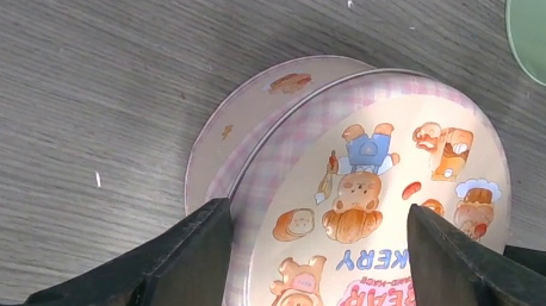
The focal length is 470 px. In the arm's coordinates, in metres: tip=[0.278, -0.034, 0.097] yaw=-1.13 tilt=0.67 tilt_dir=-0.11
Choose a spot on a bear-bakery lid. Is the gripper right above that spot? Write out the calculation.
Bear-bakery lid: pixel (361, 156)
Going straight down, the gripper lands at: (314, 206)
Error right in the picture ~ 0.017 m
Error up in the picture ~ 0.014 m
Picture right, in the arm's axes = (cos(yaw), sin(yaw)) = (cos(-1.13), sin(-1.13)) = (0.427, -0.904)
Picture up, in the arm's axes = (-sin(yaw), cos(yaw)) = (0.904, 0.427)
Move = error right * picture right + error up * picture up = 0.017 * (0.427, -0.904) + 0.014 * (0.904, 0.427) = (0.020, -0.009) m
Target = tip + move = (0.278, -0.034) + (0.020, -0.009) = (0.298, -0.043) m
Distance to move = sqrt(0.020**2 + (-0.009)**2) = 0.022 m
Lined up (within 0.02 m)? 0.022 >= 0.02, so no
